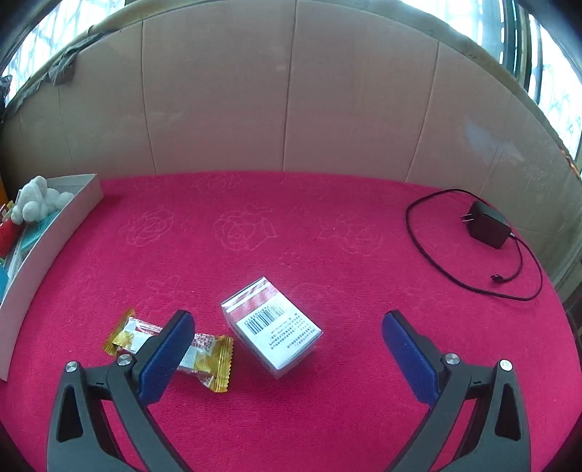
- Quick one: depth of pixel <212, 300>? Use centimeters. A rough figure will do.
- Around 15 centimeters.
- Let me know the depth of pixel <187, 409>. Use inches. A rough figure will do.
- Somewhere near 4 inches.
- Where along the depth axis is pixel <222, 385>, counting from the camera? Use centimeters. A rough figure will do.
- Maybe 10 centimeters.
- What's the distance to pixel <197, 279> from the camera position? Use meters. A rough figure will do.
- That's 0.17 meters.
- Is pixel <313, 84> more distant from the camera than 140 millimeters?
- yes
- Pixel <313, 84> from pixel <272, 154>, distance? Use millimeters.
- Estimated: 111 millimeters.
